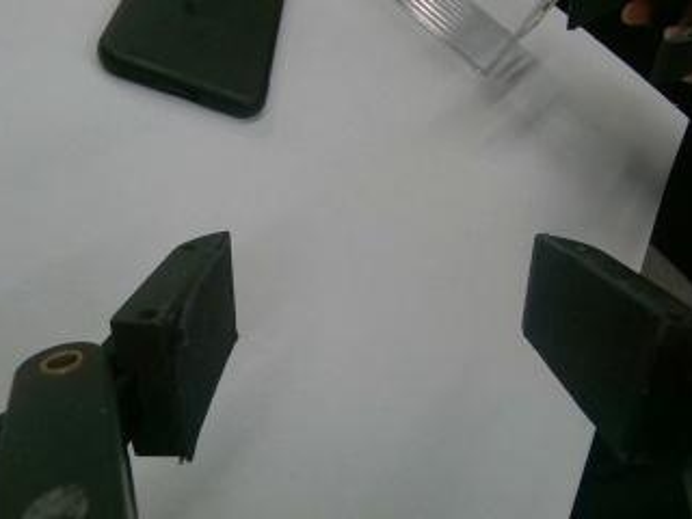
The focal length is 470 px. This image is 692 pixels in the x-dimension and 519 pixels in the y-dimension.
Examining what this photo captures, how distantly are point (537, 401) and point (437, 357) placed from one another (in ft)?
0.179

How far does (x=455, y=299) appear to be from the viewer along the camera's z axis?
229 mm

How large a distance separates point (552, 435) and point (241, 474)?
14.2 centimetres

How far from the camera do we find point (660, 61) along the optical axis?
232mm

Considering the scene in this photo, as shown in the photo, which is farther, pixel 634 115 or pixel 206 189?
pixel 634 115

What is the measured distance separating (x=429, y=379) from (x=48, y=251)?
0.153 m

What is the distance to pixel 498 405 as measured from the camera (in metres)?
0.208

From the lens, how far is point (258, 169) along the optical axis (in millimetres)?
217

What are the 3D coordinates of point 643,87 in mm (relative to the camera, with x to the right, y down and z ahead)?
(299, -173, 477)

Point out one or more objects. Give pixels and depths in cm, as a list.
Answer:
- black phone (191, 48): 22.4 cm

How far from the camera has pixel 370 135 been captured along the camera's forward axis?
0.263 metres

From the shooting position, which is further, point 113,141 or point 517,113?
point 517,113

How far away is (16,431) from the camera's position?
5.5 cm

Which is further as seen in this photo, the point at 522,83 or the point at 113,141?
the point at 522,83

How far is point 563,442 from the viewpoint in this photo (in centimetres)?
21.3

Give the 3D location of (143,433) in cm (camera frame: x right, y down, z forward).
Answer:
(-3.2, 2.8, 7.3)

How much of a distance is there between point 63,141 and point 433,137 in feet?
0.649

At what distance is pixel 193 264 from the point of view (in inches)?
3.44
